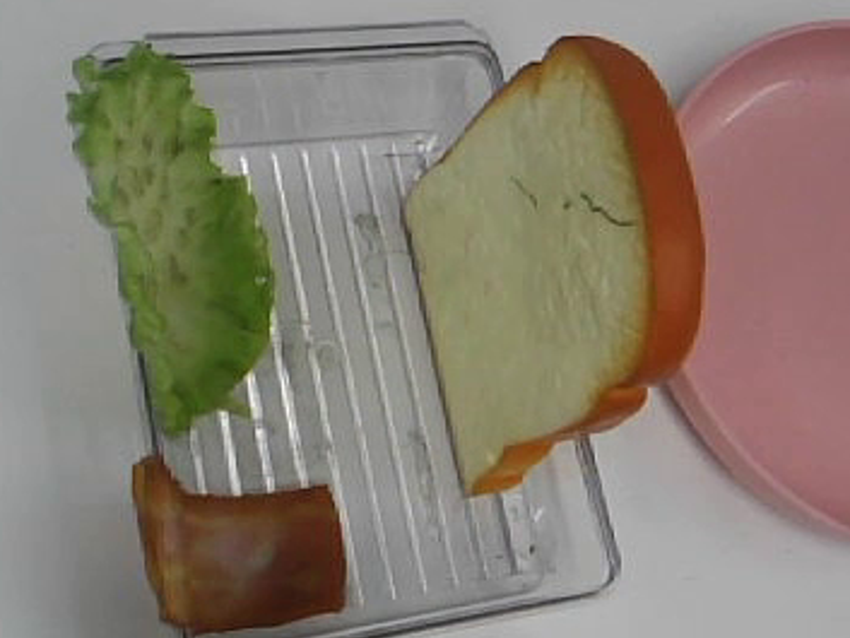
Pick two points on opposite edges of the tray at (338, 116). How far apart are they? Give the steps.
Actual size ≈ 21.2 cm
Edge pixels: (281, 33), (408, 631)
Apparent size = √((408 − 281)² + (631 − 33)²) = 611 px
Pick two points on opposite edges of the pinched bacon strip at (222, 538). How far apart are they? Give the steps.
Actual size ≈ 6.3 cm
Edge pixels: (146, 547), (338, 526)
Apparent size = √((338 − 146)² + (547 − 526)²) = 193 px
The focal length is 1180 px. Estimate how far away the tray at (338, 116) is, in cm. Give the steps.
Distance from the camera = focal length × actual size / apparent size = 1180 × 21.2 / 611 = 40.9 cm
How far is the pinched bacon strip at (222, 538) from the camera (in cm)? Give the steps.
Distance from the camera = focal length × actual size / apparent size = 1180 × 6.3 / 193 = 38.5 cm
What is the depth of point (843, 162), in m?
0.474
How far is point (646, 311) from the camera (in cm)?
29.5
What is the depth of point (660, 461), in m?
0.428
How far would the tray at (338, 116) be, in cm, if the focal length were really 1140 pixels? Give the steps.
Distance from the camera = focal length × actual size / apparent size = 1140 × 21.2 / 611 = 39.6 cm
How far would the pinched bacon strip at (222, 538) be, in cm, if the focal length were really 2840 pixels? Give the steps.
Distance from the camera = focal length × actual size / apparent size = 2840 × 6.3 / 193 = 92.7 cm
